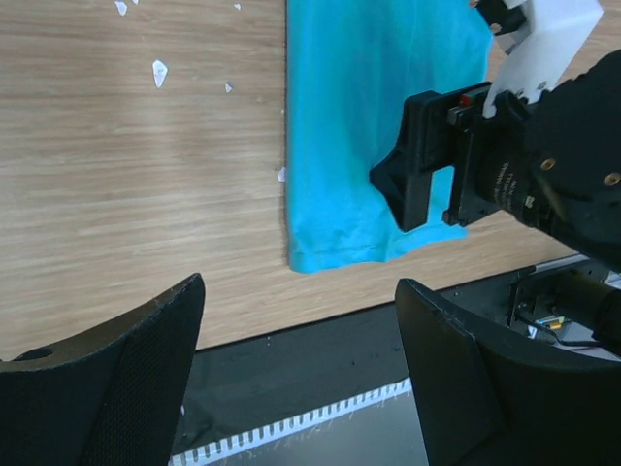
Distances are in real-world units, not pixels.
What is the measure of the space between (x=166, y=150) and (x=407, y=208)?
6.99 inches

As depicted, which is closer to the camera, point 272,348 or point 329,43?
point 329,43

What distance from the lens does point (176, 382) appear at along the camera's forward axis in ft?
0.374

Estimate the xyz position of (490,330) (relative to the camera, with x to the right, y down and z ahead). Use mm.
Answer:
(42, 23, 90)

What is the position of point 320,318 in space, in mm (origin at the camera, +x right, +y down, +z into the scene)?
(9, 83, 377)

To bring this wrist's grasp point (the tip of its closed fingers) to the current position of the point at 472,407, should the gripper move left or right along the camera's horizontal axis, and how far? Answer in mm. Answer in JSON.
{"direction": "right", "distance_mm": 39}

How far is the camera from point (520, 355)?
2.75 inches

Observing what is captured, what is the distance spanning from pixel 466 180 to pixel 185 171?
0.647 ft

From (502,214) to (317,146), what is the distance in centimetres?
25.5

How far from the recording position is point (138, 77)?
0.250m

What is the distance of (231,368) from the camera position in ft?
1.142

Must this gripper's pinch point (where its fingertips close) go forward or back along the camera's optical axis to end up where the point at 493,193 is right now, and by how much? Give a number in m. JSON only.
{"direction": "forward", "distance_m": 0.095}

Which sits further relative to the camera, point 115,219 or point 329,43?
point 329,43

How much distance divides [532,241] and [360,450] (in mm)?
337

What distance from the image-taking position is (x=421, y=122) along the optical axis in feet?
0.759

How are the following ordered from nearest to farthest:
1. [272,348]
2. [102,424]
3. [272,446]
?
[102,424] → [272,348] → [272,446]

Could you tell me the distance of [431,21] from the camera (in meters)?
0.323

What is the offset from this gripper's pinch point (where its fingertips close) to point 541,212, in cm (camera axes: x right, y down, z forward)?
(13.5, -3.1, 6.7)

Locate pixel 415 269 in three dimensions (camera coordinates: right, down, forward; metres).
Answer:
(0.112, 0.037, 0.410)

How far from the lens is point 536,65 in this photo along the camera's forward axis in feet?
0.718

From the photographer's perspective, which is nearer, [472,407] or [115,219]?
[472,407]

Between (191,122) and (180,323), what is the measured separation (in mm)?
192

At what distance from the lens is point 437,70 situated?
0.343m

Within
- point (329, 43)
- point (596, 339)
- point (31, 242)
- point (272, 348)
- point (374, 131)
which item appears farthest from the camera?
point (596, 339)

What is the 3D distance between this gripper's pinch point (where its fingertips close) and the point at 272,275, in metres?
0.193

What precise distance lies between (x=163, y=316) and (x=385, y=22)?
0.976ft

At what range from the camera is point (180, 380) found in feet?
0.391
